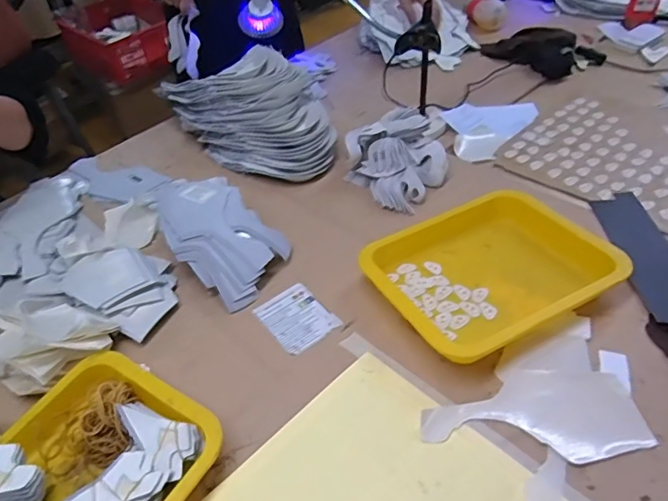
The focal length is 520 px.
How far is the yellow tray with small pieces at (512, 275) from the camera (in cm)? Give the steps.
Opposite edges: (423, 339), (608, 241)
True span ≈ 25.0 cm
Apparent span = sqrt((608 - 423)^2 + (339 - 241)^2) = 209 px
Depth = focal length * true span / apparent span = 520 * 25.0 / 209 = 62.2 cm
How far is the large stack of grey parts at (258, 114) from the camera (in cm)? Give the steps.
Opposite edges: (253, 46), (311, 180)
True span ≈ 25.5 cm
Apparent span = sqrt((311 - 253)^2 + (180 - 46)^2) = 146 px
Depth = focal length * true span / apparent span = 520 * 25.5 / 146 = 90.8 cm
